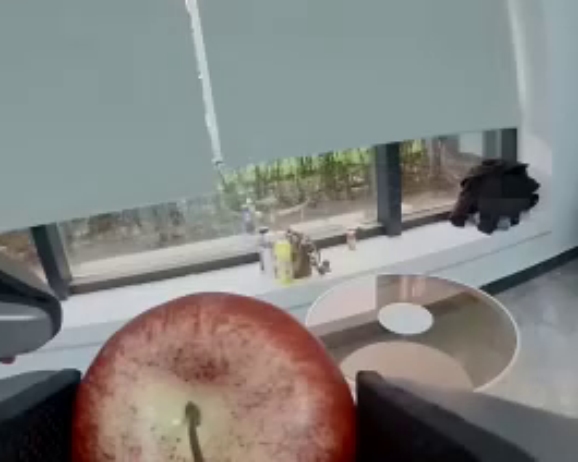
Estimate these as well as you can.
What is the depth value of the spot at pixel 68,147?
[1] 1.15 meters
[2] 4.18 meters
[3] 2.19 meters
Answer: [1]
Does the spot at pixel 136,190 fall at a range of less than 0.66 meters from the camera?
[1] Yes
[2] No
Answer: [2]
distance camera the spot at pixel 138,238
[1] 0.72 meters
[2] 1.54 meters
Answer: [2]
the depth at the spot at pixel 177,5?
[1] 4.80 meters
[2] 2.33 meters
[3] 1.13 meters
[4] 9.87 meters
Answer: [3]
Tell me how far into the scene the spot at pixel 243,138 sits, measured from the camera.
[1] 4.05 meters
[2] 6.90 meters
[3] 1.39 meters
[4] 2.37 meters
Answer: [3]
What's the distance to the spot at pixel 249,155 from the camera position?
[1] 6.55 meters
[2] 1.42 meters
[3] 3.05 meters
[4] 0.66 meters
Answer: [2]
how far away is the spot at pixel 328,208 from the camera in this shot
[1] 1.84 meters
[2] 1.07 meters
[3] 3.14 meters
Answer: [1]
